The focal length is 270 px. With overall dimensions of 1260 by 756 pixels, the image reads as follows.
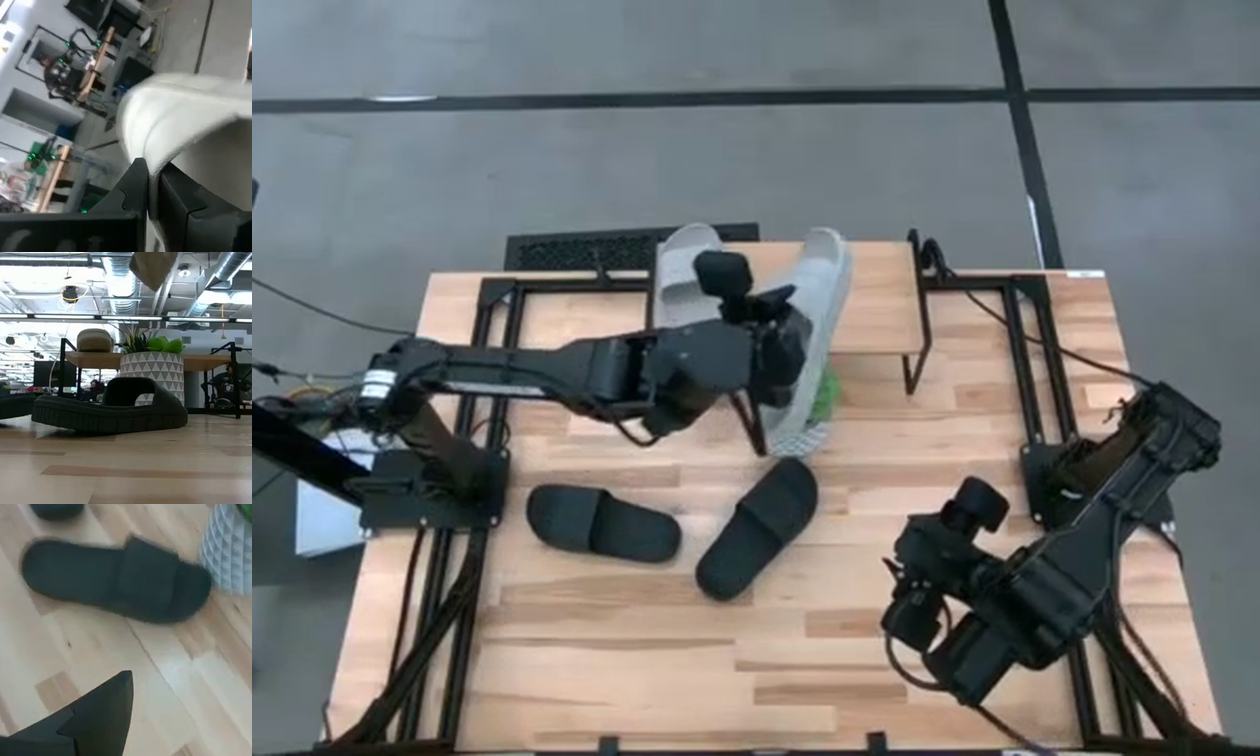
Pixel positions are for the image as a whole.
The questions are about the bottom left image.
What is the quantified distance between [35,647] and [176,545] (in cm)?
24.5

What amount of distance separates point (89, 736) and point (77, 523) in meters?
0.399

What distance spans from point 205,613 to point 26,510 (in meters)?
0.296

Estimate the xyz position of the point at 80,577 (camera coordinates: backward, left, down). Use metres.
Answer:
(-0.356, 0.055, -0.066)

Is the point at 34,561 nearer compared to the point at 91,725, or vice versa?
the point at 91,725

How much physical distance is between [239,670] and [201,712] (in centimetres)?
7.8

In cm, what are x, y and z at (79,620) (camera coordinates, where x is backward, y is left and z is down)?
(-36.5, 5.7, -1.2)

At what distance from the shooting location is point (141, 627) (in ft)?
1.191

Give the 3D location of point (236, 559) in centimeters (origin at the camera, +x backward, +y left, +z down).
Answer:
(-31.4, -13.3, -8.6)

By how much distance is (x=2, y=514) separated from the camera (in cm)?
41.8

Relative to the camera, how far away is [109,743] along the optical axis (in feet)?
0.263

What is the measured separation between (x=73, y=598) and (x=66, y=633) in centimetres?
4.4

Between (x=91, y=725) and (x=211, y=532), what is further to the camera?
(x=211, y=532)

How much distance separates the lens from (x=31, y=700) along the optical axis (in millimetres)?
329

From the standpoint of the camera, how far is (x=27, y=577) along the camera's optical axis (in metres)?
0.351

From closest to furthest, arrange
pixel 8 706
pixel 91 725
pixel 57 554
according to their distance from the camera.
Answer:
1. pixel 91 725
2. pixel 8 706
3. pixel 57 554

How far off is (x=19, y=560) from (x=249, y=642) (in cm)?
33.1

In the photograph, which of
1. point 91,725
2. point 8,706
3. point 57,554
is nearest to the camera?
point 91,725

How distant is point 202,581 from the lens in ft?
1.167

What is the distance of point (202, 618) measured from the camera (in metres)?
0.370

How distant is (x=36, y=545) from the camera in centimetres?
36.4

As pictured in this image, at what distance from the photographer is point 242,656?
35.2 centimetres
